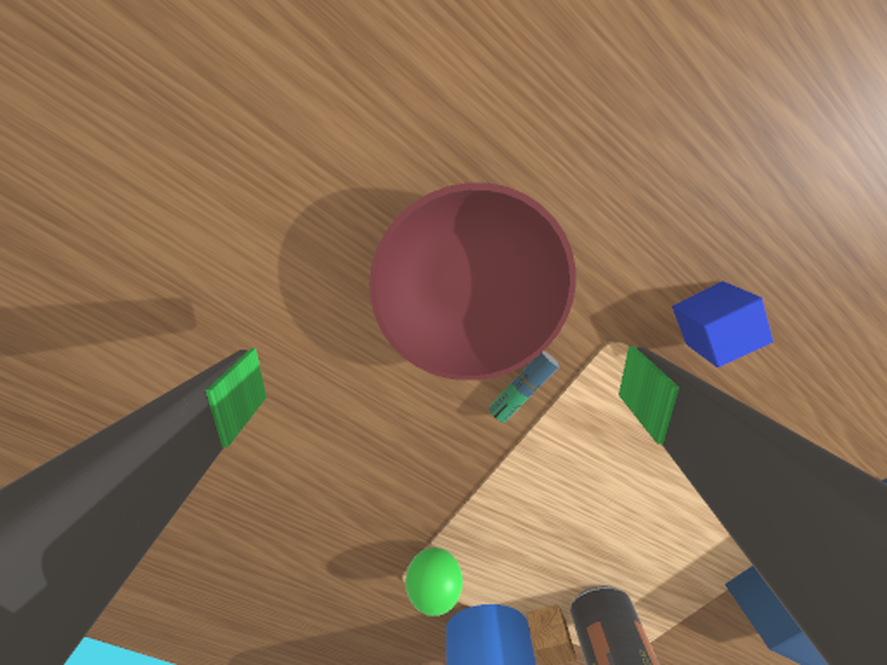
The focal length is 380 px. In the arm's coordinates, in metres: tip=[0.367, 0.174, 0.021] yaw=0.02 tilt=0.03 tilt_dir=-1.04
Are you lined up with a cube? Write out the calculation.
Cube: at (723, 322)
Spot straight below the gripper: (439, 278)
Gap right in the picture ~ 0.145 m
Gap up in the picture ~ -0.018 m
Picture right, in the arm's axes = (cos(yaw), sin(yaw)) = (cos(0.02), sin(0.02)) = (1.000, 0.020)
Picture up, in the arm's axes = (-sin(yaw), cos(yaw)) = (-0.020, 1.000)
Move = gap right * picture right + gap up * picture up = 0.145 * (1.000, 0.020) + (-0.018) * (-0.020, 1.000) = (0.145, -0.015) m
Target = tip + move = (0.367, 0.174) + (0.145, -0.015) = (0.512, 0.159) m
Distance to move = sqrt(0.145**2 + (-0.015)**2) = 0.146 m
Lined up (within 0.02 m)? 0.146 >= 0.02, so no
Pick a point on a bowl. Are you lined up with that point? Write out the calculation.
Bowl: at (472, 281)
Spot straight below the gripper: (439, 278)
Gap right in the picture ~ 0.018 m
Gap up in the picture ~ -0.001 m
Picture right, in the arm's axes = (cos(yaw), sin(yaw)) = (cos(0.02), sin(0.02)) = (1.000, 0.020)
Picture up, in the arm's axes = (-sin(yaw), cos(yaw)) = (-0.020, 1.000)
Move = gap right * picture right + gap up * picture up = 0.018 * (1.000, 0.020) + (-0.001) * (-0.020, 1.000) = (0.018, -0.001) m
Target = tip + move = (0.367, 0.174) + (0.018, -0.001) = (0.385, 0.173) m
Distance to move = sqrt(0.018**2 + (-0.001)**2) = 0.018 m
Lined up (within 0.02 m)? 0.018 < 0.02, so yes
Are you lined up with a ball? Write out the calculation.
Ball: at (433, 581)
Spot straight below the gripper: (439, 278)
Gap right in the picture ~ -0.006 m
Gap up in the picture ~ -0.210 m
Picture right, in the arm's axes = (cos(yaw), sin(yaw)) = (cos(0.02), sin(0.02)) = (1.000, 0.020)
Picture up, in the arm's axes = (-sin(yaw), cos(yaw)) = (-0.020, 1.000)
Move = gap right * picture right + gap up * picture up = -0.006 * (1.000, 0.020) + (-0.210) * (-0.020, 1.000) = (-0.002, -0.210) m
Target = tip + move = (0.367, 0.174) + (-0.002, -0.210) = (0.365, -0.036) m
Distance to move = sqrt((-0.002)**2 + (-0.210)**2) = 0.210 m
Lined up (within 0.02 m)? 0.210 >= 0.02, so no
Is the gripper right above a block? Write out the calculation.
Block: at (551, 636)
Spot straight below the gripper: (439, 278)
Gap right in the picture ~ 0.091 m
Gap up in the picture ~ -0.305 m
Picture right, in the arm's axes = (cos(yaw), sin(yaw)) = (cos(0.02), sin(0.02)) = (1.000, 0.020)
Picture up, in the arm's axes = (-sin(yaw), cos(yaw)) = (-0.020, 1.000)
Move = gap right * picture right + gap up * picture up = 0.091 * (1.000, 0.020) + (-0.305) * (-0.020, 1.000) = (0.097, -0.303) m
Target = tip + move = (0.367, 0.174) + (0.097, -0.303) = (0.464, -0.129) m
Distance to move = sqrt(0.097**2 + (-0.303)**2) = 0.318 m
Lined up (within 0.02 m)? 0.318 >= 0.02, so no
